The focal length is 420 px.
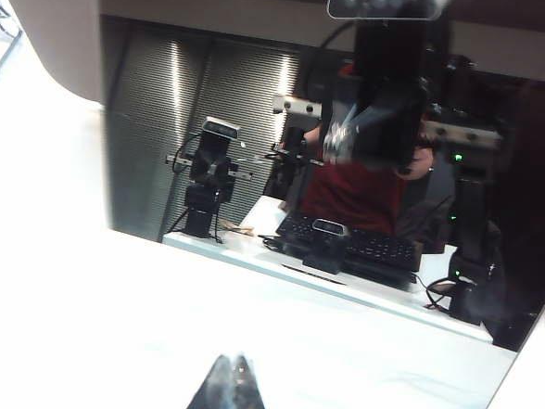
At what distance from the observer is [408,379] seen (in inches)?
10.10

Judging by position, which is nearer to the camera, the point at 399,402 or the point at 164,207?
the point at 399,402

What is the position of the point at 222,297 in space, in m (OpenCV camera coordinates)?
(-0.034, 0.064, 0.291)

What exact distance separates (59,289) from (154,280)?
0.066 meters

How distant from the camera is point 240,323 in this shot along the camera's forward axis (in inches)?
11.06

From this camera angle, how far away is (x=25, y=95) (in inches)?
16.13

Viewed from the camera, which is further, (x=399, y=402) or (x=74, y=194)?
(x=74, y=194)

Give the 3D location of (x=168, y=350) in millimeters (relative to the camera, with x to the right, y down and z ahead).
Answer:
(-67, 93, 271)

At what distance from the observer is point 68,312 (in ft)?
0.947

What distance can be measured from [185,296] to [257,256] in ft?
0.186

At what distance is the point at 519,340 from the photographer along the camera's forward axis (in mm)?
264

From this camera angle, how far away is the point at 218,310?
286 mm

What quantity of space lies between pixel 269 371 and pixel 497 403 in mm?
135

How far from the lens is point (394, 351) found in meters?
0.266

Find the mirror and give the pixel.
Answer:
(337, 164)

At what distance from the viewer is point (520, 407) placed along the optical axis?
247mm

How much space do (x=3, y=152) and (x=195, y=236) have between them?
0.648 ft
